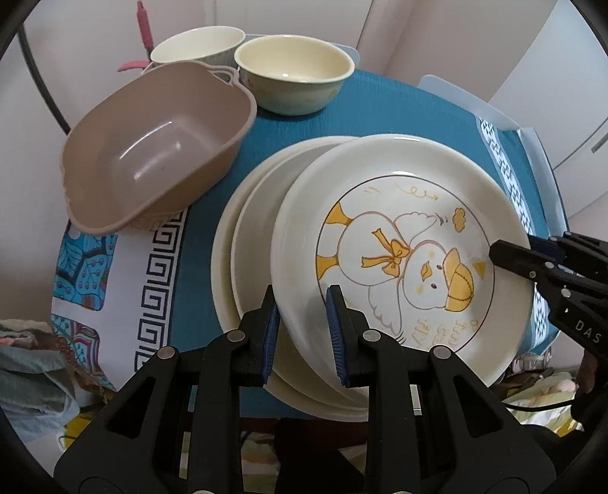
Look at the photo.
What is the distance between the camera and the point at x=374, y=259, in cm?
About 14.4cm from the camera.
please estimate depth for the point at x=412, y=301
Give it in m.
Looks like 0.138m.
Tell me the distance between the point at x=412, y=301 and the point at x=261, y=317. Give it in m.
0.101m
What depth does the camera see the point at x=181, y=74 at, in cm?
Depth: 16.7cm.
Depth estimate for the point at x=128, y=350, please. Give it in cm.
Roughly 14.2cm.
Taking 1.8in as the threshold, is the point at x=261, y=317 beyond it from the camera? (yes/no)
Yes.
